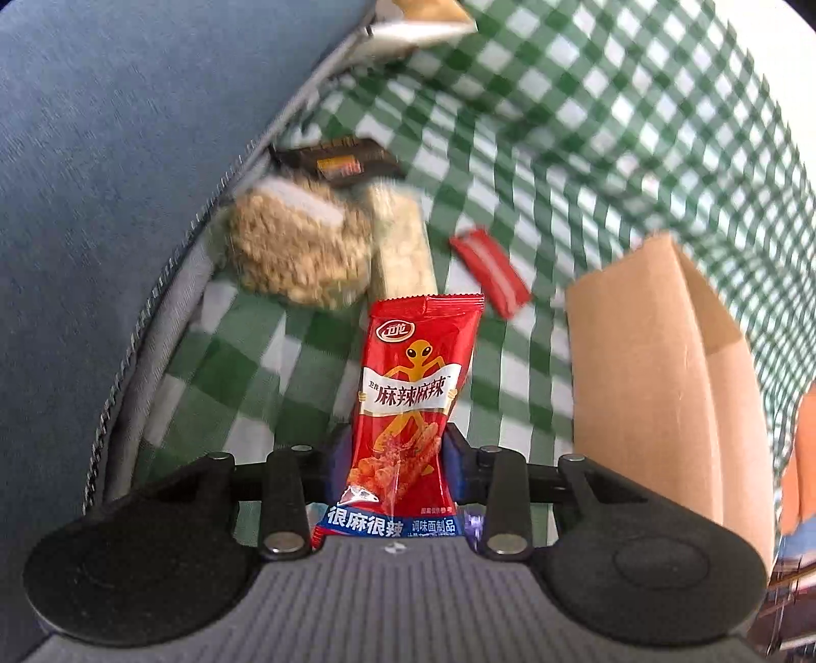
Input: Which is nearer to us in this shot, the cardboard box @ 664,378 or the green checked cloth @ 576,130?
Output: The closer one is the cardboard box.
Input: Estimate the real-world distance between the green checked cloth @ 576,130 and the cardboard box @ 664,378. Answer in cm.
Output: I'd say 34.4cm.
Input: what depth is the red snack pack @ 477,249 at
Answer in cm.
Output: 31.3cm.
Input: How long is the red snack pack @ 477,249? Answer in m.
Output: That's around 0.081m.
